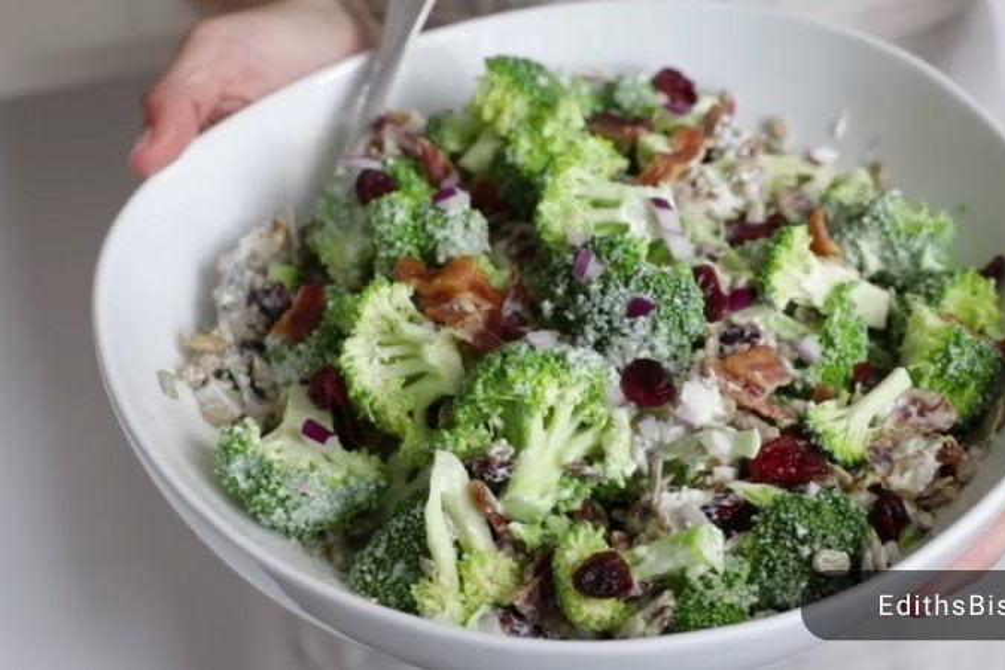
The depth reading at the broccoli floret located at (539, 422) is fifty-four centimetres.
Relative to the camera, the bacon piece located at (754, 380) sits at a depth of fifty-seven centimetres.
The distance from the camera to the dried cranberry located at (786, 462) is fifty-five centimetres.
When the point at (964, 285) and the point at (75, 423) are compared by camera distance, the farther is the point at (75, 423).
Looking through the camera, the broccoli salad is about fifty-five centimetres away.
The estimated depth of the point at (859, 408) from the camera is fifty-seven centimetres.
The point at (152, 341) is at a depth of sixty centimetres.
